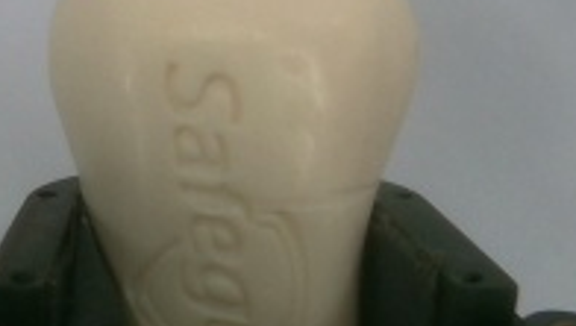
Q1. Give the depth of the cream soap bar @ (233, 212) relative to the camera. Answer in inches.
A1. 3.2

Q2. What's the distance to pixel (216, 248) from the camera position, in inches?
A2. 3.2

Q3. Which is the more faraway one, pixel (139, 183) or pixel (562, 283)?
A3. pixel (562, 283)

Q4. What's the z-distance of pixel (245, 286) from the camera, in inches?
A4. 3.3

